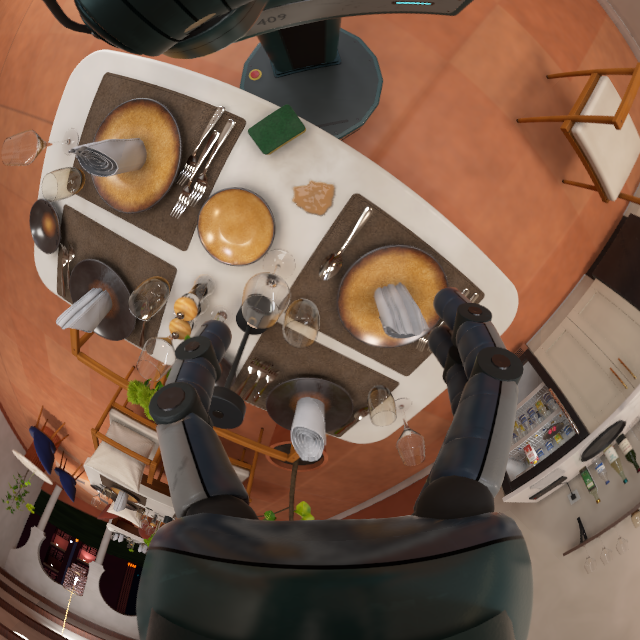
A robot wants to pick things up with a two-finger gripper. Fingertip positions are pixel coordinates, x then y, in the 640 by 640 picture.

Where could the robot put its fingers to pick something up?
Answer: [[366, 407], [396, 401]]

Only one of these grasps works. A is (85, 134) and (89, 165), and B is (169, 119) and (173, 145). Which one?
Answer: A

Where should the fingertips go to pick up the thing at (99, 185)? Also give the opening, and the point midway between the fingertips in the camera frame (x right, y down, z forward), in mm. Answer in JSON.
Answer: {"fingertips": [[81, 181], [92, 138]], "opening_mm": 85, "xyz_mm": [-420, -287, 323]}

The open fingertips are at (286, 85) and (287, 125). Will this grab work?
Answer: No

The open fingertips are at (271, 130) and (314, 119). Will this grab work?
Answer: No

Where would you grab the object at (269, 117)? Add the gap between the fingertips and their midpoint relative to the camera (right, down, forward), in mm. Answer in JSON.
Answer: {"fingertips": [[266, 114], [289, 147]], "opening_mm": 86, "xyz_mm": [-81, -365, 454]}

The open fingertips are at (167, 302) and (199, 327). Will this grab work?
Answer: No

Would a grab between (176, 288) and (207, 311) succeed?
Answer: No

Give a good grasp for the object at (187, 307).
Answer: [[173, 296], [200, 319]]

